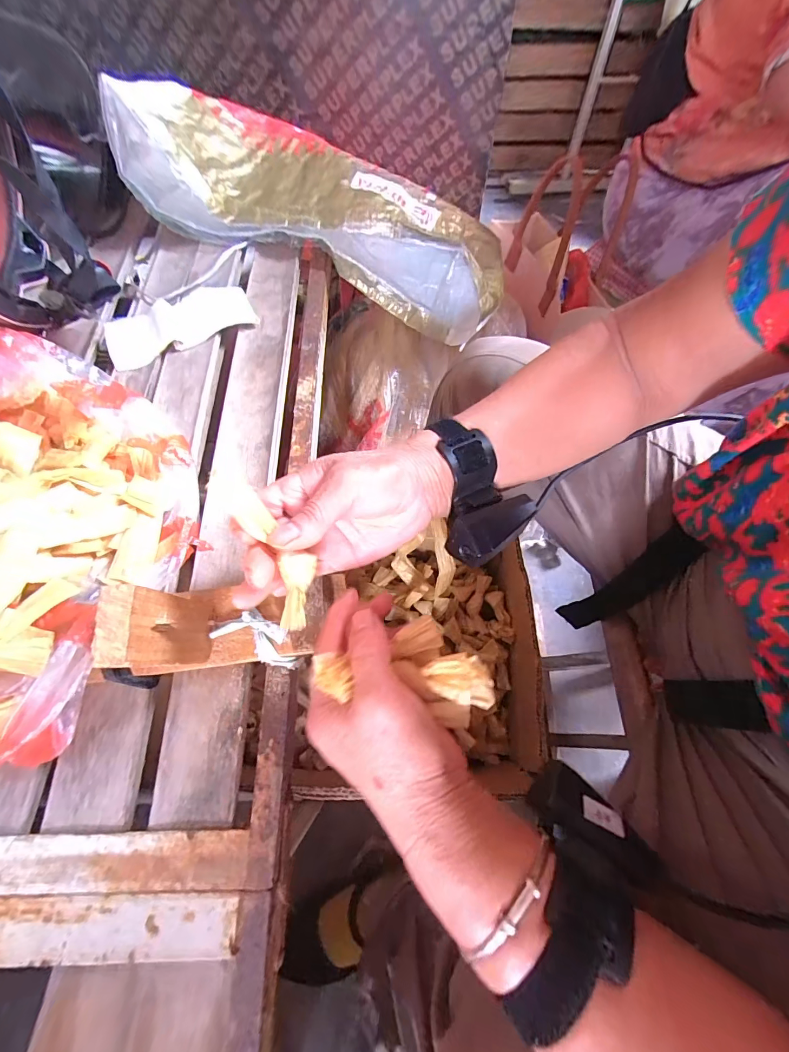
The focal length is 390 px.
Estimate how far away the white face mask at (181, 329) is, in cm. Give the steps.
Opposite edges: (106, 349), (247, 297)
Actual size ~ 17.1 cm
Size in the image = sqrt((247 - 106)**2 + (349 - 297)**2) = 150 px
Distance from the camera = focal length * actual size / size in the image = 390 * 17.1 / 150 = 44.5 cm
